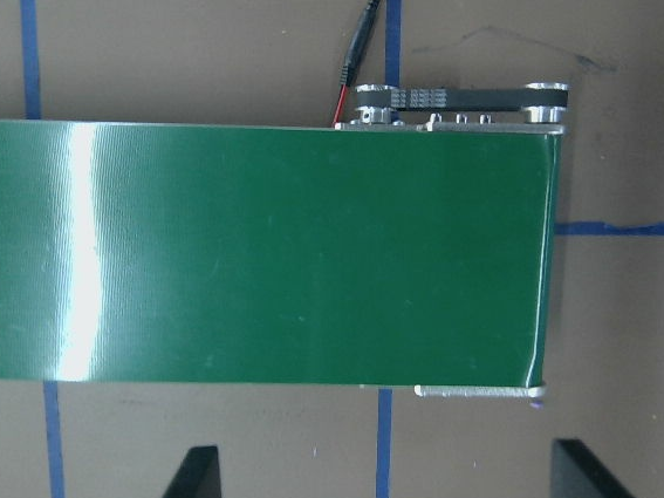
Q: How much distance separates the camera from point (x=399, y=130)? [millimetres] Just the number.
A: 305
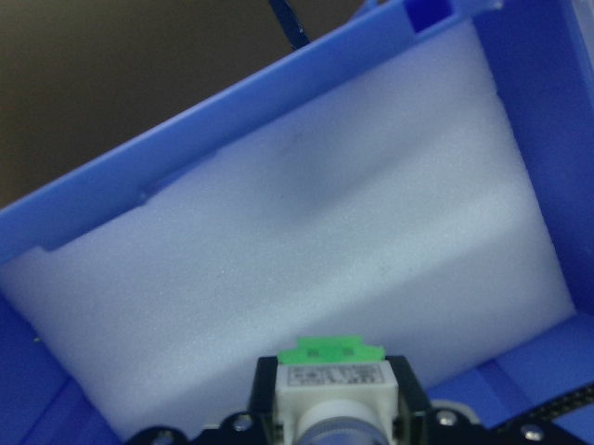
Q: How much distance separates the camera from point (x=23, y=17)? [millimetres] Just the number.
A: 223
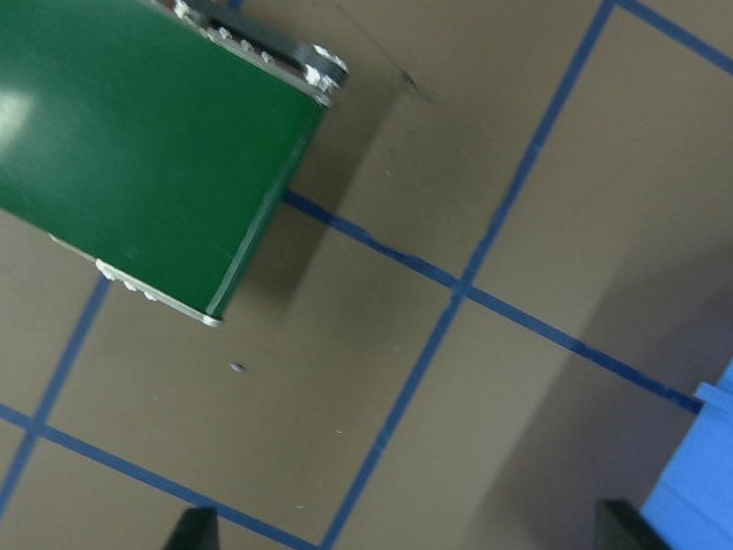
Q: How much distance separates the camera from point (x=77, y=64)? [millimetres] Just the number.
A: 368
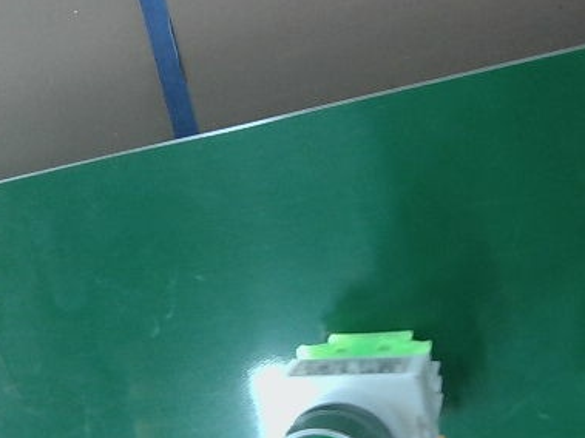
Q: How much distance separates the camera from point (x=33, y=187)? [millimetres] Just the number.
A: 228
